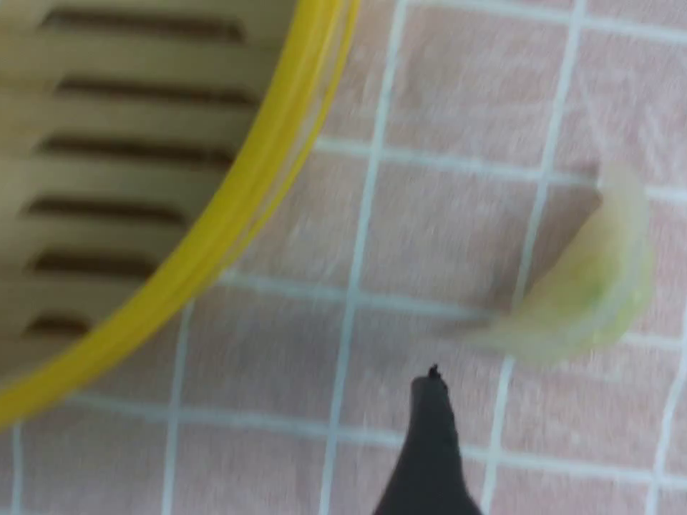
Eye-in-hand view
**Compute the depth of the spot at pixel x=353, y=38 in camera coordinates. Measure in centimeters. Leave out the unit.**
19.1

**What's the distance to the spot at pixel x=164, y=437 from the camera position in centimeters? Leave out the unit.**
20.8

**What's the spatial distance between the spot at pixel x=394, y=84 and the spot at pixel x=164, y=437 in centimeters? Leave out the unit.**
13.2

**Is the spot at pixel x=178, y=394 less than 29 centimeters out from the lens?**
Yes.

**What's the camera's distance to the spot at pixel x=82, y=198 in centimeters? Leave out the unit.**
17.6

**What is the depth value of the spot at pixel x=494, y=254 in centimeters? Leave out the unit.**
19.7

